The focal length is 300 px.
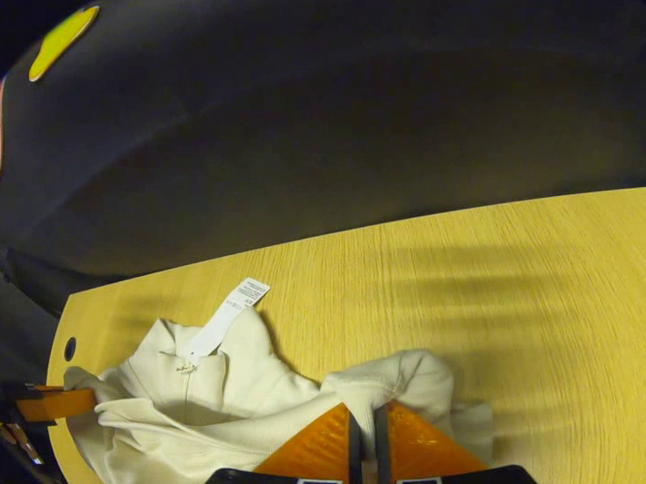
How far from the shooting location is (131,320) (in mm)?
333

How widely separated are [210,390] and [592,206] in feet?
1.454

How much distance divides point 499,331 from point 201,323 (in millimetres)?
282

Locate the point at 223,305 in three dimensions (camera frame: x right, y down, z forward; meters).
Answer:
(-0.101, 0.069, 0.271)

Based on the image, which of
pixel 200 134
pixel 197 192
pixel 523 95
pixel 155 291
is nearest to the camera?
pixel 523 95

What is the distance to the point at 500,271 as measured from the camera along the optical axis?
211mm

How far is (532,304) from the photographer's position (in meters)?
0.178

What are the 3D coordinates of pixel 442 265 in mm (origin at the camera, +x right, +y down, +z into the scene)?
(103, 22, 237)

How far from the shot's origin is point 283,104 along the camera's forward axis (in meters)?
0.197

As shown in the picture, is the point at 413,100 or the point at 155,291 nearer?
the point at 413,100

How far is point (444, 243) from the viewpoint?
25.4 centimetres

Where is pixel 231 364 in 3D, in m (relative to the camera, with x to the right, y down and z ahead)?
(-0.083, 0.116, 0.221)

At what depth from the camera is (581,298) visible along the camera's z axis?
0.531ft

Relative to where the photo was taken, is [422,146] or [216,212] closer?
[422,146]

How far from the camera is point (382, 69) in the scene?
16.8 centimetres

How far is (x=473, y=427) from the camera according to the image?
0.123 m

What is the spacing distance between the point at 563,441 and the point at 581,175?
0.290 meters

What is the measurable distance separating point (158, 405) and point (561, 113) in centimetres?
47.8

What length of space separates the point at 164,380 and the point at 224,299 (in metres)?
0.119

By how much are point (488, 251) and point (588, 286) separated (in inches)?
4.03

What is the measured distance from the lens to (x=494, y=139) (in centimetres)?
20.2

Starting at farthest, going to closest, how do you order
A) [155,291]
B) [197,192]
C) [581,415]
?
[155,291], [197,192], [581,415]

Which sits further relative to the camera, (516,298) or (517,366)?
(516,298)
